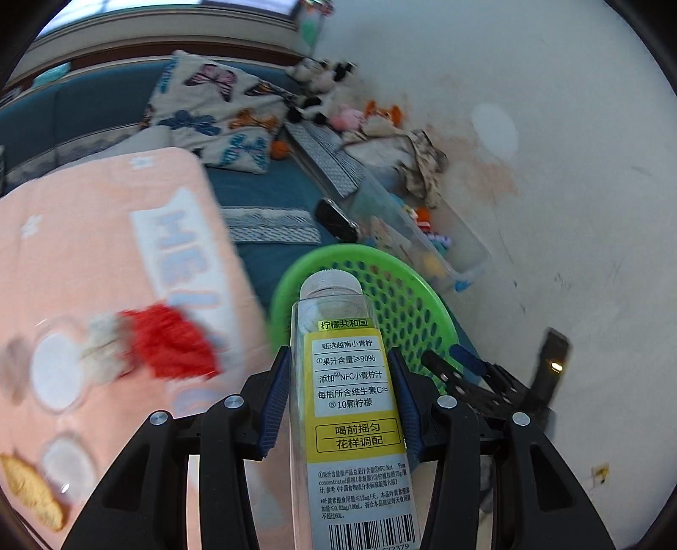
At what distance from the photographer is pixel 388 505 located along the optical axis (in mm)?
60

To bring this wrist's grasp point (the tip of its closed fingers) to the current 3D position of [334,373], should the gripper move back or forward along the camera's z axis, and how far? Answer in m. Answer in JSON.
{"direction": "back", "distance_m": 0.033}

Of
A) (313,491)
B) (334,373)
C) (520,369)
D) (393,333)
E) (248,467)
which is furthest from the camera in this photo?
(520,369)

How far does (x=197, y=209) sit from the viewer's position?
298mm

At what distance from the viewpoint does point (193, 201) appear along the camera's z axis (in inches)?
11.89

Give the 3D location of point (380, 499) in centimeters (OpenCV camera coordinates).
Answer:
(1.3, 6.7, 6.2)

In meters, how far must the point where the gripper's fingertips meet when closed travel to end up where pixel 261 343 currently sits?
0.137

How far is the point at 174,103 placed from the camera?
0.628 meters

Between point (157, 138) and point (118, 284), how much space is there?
75.0 centimetres

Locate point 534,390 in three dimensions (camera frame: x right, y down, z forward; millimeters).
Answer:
(170, 89, 165)

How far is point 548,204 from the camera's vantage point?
573 millimetres

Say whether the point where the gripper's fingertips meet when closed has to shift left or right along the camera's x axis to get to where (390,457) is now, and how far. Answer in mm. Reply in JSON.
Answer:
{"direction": "right", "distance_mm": 18}

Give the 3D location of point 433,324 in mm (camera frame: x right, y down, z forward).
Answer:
(148, 57, 385)

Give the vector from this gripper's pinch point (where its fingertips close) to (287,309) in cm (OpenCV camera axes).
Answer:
(-5.2, -1.2, 13.4)

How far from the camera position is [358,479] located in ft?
0.223

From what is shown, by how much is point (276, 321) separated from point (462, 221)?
791 millimetres

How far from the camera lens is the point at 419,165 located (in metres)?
0.769

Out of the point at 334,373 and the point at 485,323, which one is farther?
the point at 485,323

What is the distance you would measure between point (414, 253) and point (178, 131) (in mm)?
914

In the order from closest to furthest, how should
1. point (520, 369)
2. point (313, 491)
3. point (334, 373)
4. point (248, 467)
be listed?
point (313, 491)
point (334, 373)
point (248, 467)
point (520, 369)

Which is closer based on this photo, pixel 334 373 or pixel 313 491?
pixel 313 491

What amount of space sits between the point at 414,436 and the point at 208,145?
1018mm

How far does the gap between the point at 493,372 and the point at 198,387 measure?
313mm

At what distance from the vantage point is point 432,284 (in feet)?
2.253

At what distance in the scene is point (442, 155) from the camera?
753mm

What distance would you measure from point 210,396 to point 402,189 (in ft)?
2.883

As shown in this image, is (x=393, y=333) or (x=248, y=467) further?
(x=393, y=333)
